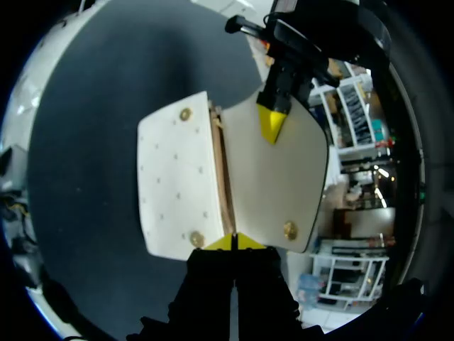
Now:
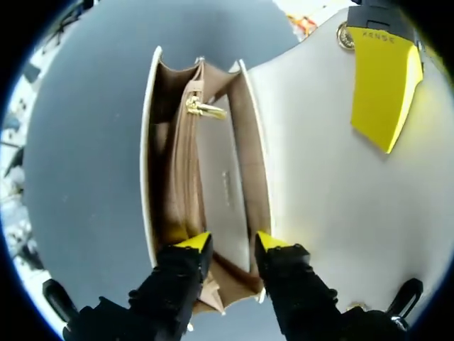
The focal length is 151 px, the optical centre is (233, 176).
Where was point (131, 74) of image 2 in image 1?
[135, 94]
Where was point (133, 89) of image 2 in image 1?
[137, 106]
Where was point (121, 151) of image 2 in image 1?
[131, 152]
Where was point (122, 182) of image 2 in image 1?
[132, 175]
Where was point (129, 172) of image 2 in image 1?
[137, 167]
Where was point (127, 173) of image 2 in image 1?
[136, 168]
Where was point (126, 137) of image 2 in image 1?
[134, 142]
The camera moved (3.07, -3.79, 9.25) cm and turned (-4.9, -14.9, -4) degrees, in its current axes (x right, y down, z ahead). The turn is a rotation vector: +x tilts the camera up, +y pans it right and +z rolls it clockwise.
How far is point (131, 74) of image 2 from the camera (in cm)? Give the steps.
In image 1: (135, 94)
Lens distortion: too large to triangulate
Depth by eye ≈ 14.3 cm
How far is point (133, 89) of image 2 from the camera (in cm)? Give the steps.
In image 1: (137, 106)
Lens distortion: too large to triangulate
Depth by eye ≈ 14.8 cm
